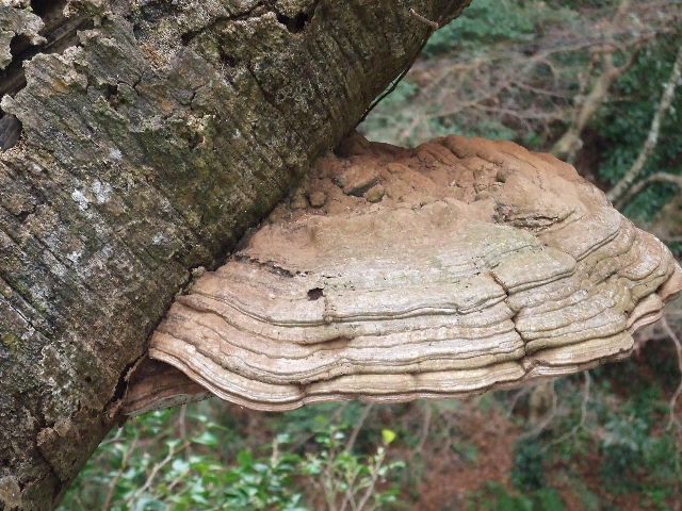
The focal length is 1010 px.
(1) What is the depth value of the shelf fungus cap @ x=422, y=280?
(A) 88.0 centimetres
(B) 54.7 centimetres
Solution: B
